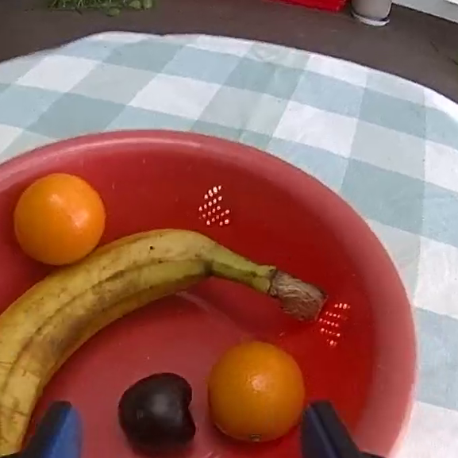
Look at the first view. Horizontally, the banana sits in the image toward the left.
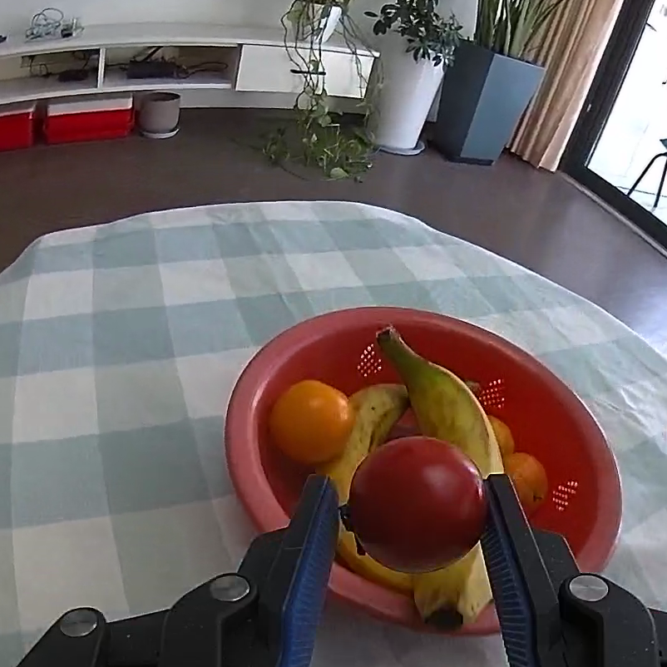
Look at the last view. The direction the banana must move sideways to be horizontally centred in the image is left.
